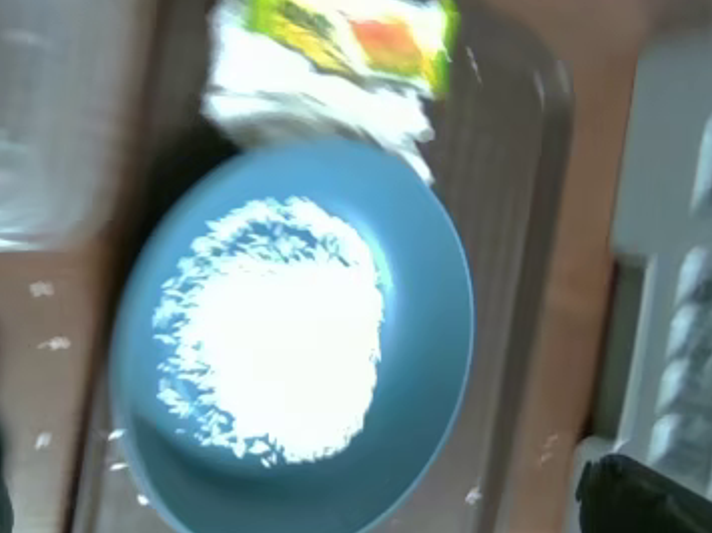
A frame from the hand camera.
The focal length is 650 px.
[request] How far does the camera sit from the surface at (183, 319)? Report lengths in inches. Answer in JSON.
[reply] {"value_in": 12.2}
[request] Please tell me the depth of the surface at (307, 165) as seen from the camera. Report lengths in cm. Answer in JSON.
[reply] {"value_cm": 32.7}
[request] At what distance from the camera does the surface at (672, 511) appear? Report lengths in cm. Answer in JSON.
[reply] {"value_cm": 7.5}
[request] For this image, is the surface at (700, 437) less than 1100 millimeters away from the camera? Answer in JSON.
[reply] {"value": true}
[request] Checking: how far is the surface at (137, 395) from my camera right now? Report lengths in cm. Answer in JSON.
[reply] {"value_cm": 29.7}
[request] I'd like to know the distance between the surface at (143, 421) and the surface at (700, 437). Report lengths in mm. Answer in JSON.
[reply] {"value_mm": 386}
